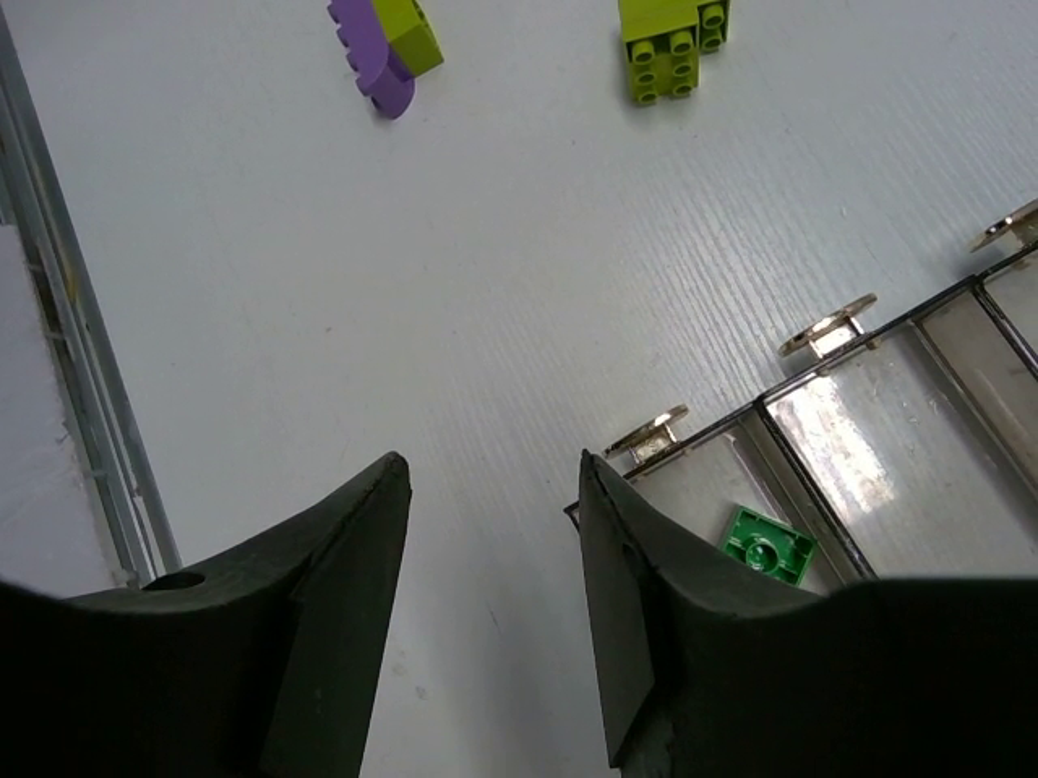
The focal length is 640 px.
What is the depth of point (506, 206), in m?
0.320
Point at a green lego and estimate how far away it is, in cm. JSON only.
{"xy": [769, 547], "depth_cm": 25.5}
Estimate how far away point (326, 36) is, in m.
0.360
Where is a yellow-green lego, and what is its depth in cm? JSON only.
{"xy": [406, 39], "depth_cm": 31.5}
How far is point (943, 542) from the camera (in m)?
0.255
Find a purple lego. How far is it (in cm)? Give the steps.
Location: (383, 80)
Edges: (351, 66), (388, 45)
Apparent size = √((388 − 351)² + (66 − 45)²) = 43 px
True size ≈ 2.1 cm
Depth = focal length × true size / apparent size = 640 × 2.1 / 43 = 31.3 cm
